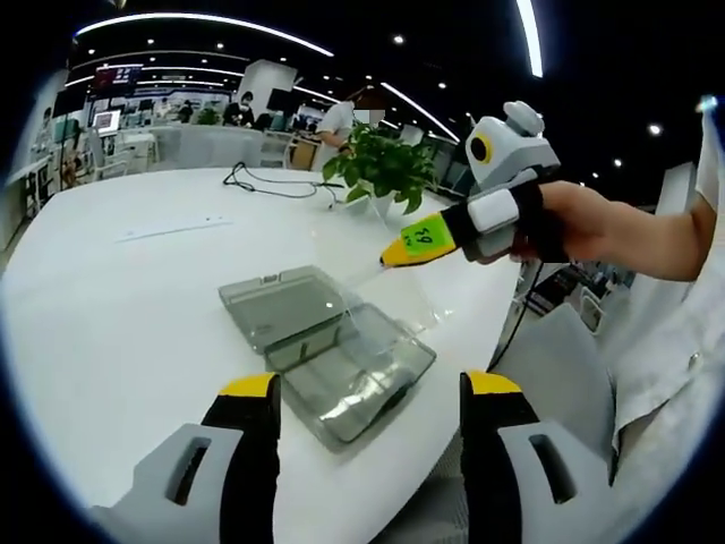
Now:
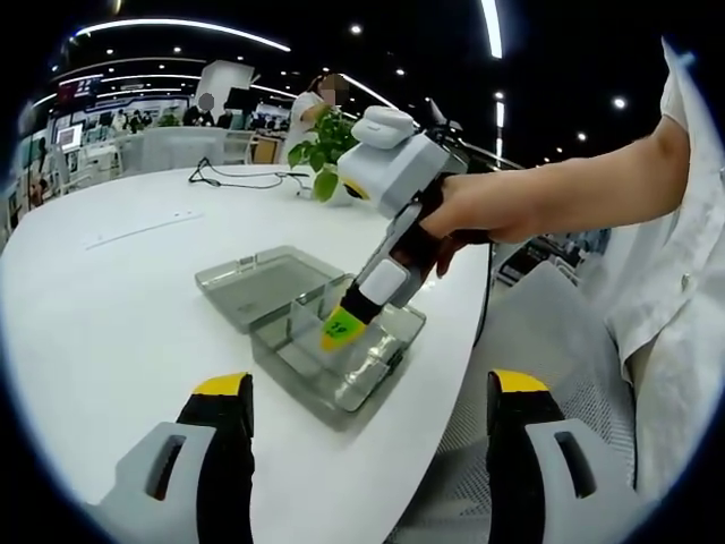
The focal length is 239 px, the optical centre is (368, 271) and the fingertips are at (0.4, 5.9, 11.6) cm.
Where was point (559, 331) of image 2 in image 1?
[566, 380]
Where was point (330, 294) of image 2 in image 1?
[347, 321]
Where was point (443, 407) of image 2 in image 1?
[439, 438]
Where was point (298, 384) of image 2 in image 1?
[303, 409]
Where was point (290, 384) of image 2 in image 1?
[296, 408]
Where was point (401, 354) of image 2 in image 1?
[406, 390]
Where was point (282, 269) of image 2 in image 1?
[305, 289]
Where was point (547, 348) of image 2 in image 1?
[552, 396]
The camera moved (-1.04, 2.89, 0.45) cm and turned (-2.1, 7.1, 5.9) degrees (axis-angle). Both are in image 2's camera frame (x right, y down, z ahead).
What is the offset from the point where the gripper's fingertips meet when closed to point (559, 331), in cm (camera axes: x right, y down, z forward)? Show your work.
In image 1: (566, 380)
Lens distortion: too large to triangulate
Estimated depth ≈ 21.6 cm
Right of the camera ≈ 23.4 cm
Down from the camera ≈ 7.4 cm
Offset = (right, down, depth) − fingertips = (23.4, 7.4, 21.6) − (0.4, 5.9, 11.6) = (23.0, 1.5, 10.0) cm
Between the fingers? no
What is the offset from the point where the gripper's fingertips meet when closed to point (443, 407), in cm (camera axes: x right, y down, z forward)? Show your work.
In image 1: (439, 438)
Lens distortion: too large to triangulate
Estimated depth ≈ 21.3 cm
Right of the camera ≈ 7.9 cm
Down from the camera ≈ 14.4 cm
Offset = (right, down, depth) − fingertips = (7.9, 14.4, 21.3) − (0.4, 5.9, 11.6) = (7.5, 8.5, 9.7) cm
Between the fingers? no
